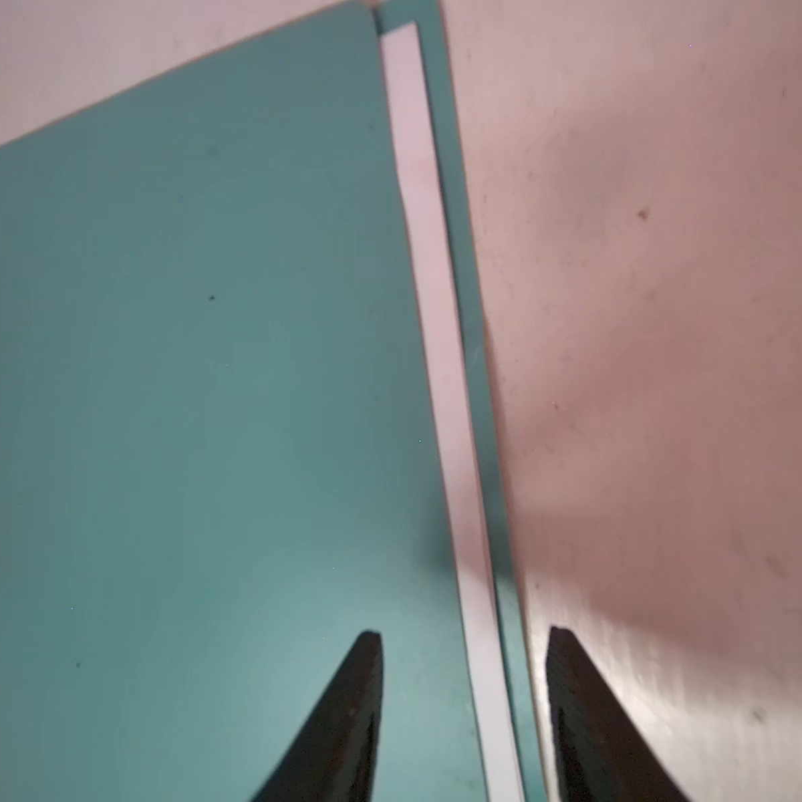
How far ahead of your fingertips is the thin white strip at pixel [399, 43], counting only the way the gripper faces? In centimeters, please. 7.3 cm ahead.
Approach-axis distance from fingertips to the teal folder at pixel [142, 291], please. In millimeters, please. Looks like 79 mm.
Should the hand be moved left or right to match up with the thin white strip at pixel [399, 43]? For the thin white strip at pixel [399, 43], it's left.
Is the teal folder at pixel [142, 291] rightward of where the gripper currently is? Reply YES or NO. NO
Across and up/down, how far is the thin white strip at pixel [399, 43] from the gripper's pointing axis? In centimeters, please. The alignment correction needed for the thin white strip at pixel [399, 43] in gripper coordinates is 1.2 cm left and 11.1 cm up.
